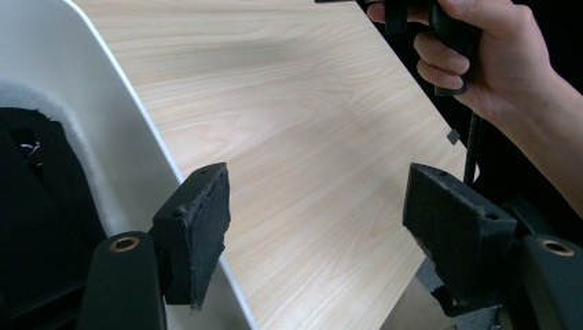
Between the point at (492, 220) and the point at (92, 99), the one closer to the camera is the point at (492, 220).
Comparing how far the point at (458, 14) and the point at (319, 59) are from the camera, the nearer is the point at (458, 14).
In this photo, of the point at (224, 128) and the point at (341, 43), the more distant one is the point at (341, 43).
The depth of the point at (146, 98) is 27.3cm.
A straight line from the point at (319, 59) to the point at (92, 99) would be 32.5cm long.
